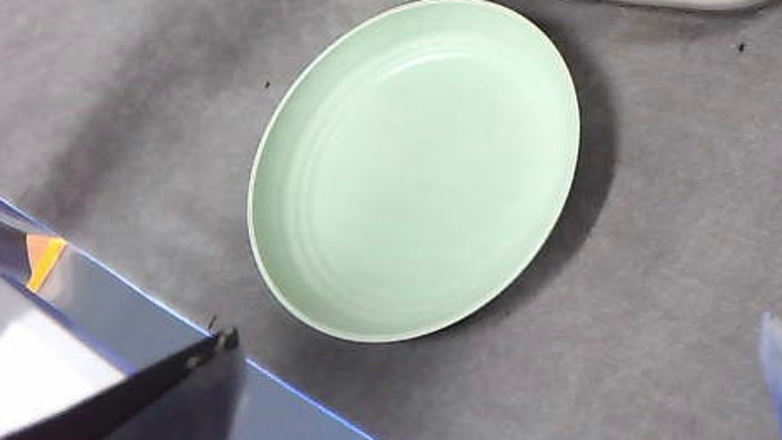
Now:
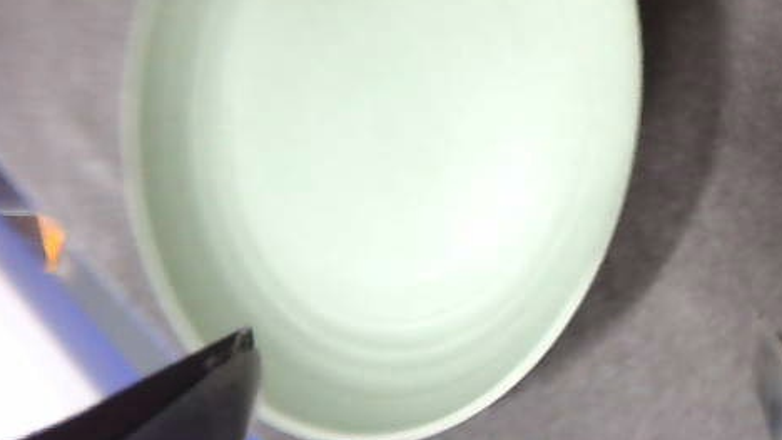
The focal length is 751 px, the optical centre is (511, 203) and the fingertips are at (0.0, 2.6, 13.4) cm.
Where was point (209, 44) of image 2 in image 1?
[306, 148]
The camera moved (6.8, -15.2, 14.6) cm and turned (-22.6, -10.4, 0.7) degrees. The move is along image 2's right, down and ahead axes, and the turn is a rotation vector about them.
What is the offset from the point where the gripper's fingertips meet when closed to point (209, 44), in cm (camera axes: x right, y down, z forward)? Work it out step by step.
In image 1: (306, 148)
Lens distortion: small
Without the rotation = (306, 148) rotated by (22.6, 10.4, -0.7) degrees = (431, -167)
Parallax in x = 431 − 209 = 222 px
Pixels from centre = 431 − 511 = -80 px
Depth = (focal length × move right − pixels from centre × move ahead) ÷ parallax = (751 × 6.8 − (-80) × 14.6) ÷ 222 = (5106.8 − (-1168)) ÷ 222 = 6274.8 ÷ 222 = 28.3 cm
Right of the camera = (x − centre x) × depth ÷ focal length = (209 − 511) × 28.3 ÷ 751 = -11.4 cm
Down from the camera = (y − centre y) × depth ÷ focal length = (44 − 203) × 28.3 ÷ 751 = -6.0 cm
From the fingertips = (right, down, depth) − fingertips = (-11.4, -6.0, 28.3) − (0.0, 2.6, 13.4) = (-11.4, -8.6, 14.9) cm
Would the fingertips close on that exact spot? no
